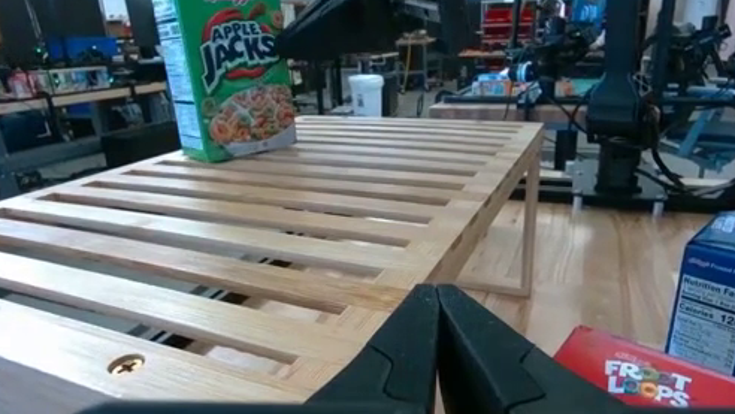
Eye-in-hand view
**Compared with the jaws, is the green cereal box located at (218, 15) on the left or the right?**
left

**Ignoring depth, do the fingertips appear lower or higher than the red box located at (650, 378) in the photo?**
The fingertips are higher in the photo.

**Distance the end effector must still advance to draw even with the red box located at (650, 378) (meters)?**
Roughly 0.050 m.

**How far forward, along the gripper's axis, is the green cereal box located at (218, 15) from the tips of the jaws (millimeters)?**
Something like 233 mm.

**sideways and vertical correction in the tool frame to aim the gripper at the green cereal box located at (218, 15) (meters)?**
Go 0.123 m to the left and 0.075 m up.

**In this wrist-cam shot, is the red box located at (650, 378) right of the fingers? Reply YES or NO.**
YES

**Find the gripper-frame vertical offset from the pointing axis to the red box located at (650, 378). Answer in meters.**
For the arm to point straight at the red box located at (650, 378), its up/down shift in the gripper's own frame is 0.058 m down.

